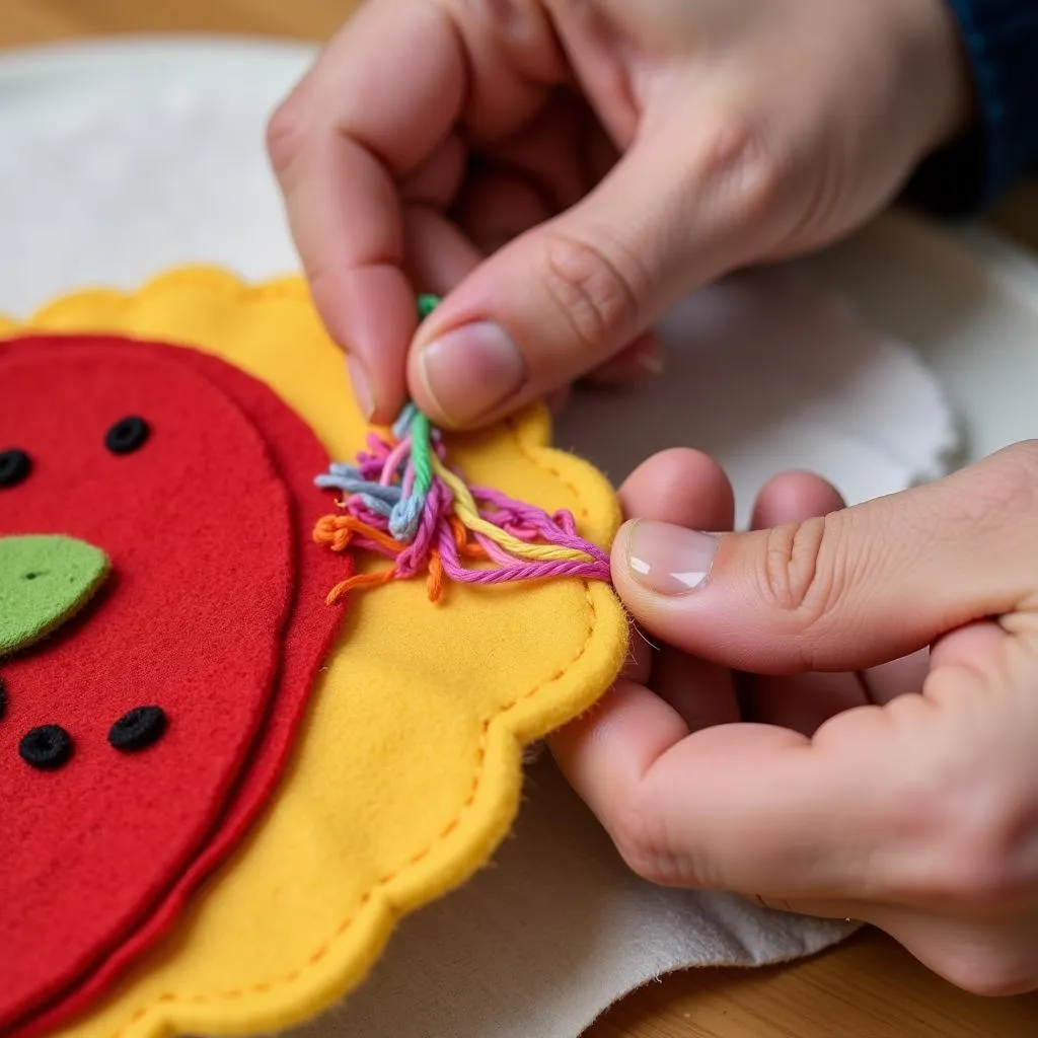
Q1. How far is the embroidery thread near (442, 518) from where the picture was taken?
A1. 28.3 centimetres.

